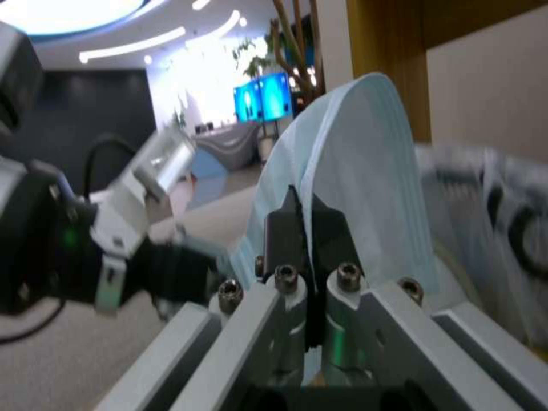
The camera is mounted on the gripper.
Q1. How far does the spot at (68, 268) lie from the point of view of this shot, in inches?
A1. The camera is 6 inches from the spot at (68, 268).

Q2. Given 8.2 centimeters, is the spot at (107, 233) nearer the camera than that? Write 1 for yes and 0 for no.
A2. 0

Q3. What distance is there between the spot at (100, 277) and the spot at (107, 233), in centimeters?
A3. About 2 centimeters, straight-line.

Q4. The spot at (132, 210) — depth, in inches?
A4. The depth is 7 inches.

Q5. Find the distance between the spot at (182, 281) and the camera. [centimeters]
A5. Roughly 18 centimeters from the viewpoint.

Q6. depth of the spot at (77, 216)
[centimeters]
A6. I'd estimate 17 centimeters.

